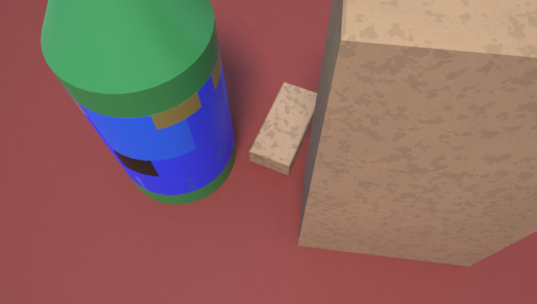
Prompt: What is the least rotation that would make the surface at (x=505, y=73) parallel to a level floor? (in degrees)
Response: 90

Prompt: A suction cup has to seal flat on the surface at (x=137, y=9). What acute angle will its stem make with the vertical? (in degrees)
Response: 57

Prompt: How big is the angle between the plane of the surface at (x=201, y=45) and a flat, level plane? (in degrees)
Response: 57

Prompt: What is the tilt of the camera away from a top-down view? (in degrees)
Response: 28

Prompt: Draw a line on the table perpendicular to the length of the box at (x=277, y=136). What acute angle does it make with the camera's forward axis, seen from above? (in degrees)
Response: 67

